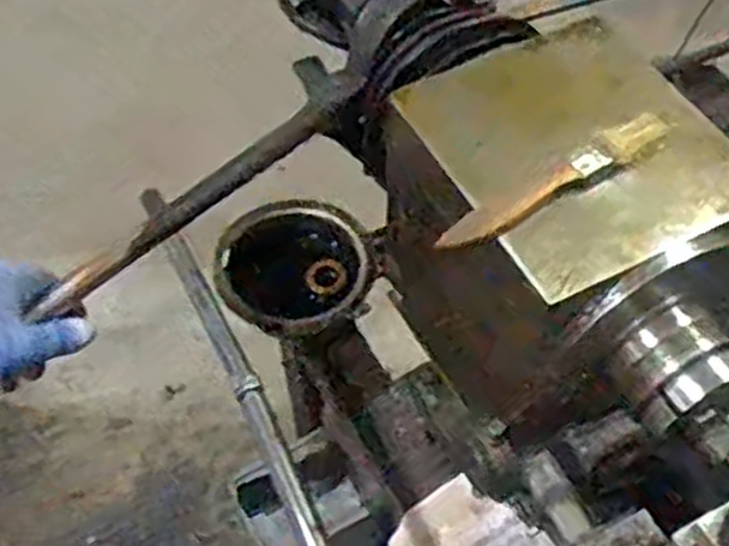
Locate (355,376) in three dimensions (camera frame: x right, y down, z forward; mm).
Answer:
(-8, 88, 783)

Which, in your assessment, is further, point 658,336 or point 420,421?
point 420,421

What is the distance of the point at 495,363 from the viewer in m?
0.767

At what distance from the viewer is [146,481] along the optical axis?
1493mm

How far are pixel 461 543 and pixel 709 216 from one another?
1.043 feet

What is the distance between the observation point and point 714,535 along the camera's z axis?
446mm

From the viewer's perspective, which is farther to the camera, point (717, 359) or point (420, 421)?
point (420, 421)

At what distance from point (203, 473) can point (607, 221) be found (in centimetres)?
113.3

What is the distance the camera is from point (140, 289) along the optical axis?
160.1 cm

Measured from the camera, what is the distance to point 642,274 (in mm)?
469

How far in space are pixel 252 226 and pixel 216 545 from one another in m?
0.826

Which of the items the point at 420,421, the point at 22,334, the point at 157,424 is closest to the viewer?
the point at 22,334

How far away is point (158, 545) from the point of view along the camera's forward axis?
1.463 m

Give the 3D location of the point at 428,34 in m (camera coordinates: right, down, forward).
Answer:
(0.047, -0.173, 0.661)

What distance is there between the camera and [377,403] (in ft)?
2.553

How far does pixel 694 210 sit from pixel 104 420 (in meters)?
1.259

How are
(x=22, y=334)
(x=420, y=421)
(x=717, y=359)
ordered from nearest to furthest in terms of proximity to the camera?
(x=717, y=359), (x=22, y=334), (x=420, y=421)

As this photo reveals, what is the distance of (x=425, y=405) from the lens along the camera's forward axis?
0.760 metres

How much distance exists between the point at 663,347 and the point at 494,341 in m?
0.287

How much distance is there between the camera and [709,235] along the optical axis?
48.5 centimetres

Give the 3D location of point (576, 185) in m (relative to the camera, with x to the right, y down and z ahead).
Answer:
(0.115, -0.048, 0.492)

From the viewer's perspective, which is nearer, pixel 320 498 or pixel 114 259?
pixel 114 259

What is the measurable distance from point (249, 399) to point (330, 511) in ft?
0.692
